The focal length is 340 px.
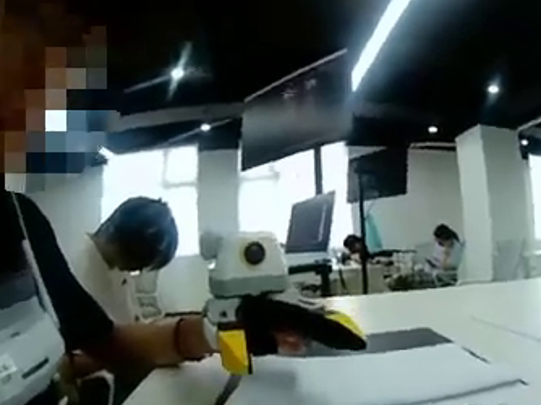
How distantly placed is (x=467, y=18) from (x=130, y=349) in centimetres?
331.0

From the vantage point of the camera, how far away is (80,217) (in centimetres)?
499.5

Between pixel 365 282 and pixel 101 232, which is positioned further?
pixel 365 282

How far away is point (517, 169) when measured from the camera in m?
3.927

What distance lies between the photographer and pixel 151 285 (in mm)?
3195

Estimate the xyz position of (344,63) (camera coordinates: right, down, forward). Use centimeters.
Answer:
(23.1, -49.5, 112.4)

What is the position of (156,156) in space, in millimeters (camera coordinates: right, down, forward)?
(-1831, -767, 5228)

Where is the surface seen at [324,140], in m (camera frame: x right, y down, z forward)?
(0.178, -0.215, 1.153)

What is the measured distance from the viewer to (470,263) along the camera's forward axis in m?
4.135

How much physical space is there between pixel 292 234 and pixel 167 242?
0.561 metres

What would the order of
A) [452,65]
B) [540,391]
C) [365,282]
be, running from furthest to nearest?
[452,65] → [365,282] → [540,391]

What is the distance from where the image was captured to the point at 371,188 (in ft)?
7.414

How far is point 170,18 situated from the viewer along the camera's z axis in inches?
105.32

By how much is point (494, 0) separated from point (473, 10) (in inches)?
9.07

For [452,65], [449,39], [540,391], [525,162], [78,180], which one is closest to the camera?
[540,391]

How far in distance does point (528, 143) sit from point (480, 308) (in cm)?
538.3

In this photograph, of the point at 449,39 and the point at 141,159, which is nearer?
the point at 449,39

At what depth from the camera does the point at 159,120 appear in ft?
14.657

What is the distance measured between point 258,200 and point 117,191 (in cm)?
229.4

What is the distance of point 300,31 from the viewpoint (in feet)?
9.566

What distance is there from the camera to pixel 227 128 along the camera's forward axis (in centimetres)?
499.9

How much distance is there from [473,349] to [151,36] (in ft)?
11.192

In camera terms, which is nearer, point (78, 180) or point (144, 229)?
point (144, 229)
